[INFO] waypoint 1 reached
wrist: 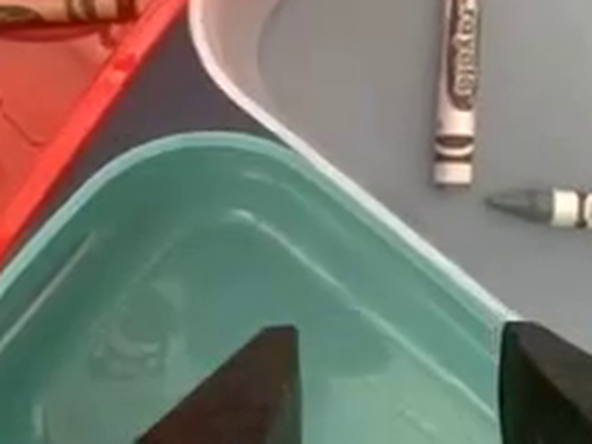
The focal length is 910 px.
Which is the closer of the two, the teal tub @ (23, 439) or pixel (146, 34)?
pixel (146, 34)
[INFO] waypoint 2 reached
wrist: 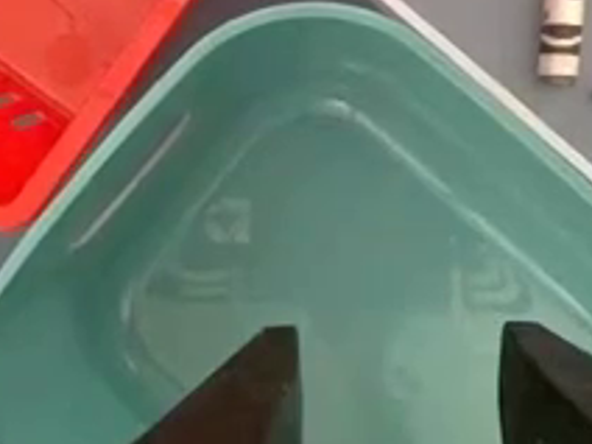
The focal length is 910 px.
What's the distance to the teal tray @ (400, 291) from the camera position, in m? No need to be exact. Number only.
0.21
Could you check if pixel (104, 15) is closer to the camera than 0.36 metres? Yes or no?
yes
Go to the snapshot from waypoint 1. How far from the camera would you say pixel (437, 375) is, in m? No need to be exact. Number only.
0.21
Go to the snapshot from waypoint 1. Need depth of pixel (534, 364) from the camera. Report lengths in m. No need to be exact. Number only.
0.09
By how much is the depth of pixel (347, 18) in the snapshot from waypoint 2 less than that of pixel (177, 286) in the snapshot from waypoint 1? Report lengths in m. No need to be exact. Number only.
0.07
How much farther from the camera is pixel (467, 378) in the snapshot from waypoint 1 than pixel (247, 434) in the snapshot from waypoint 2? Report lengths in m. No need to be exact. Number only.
0.13
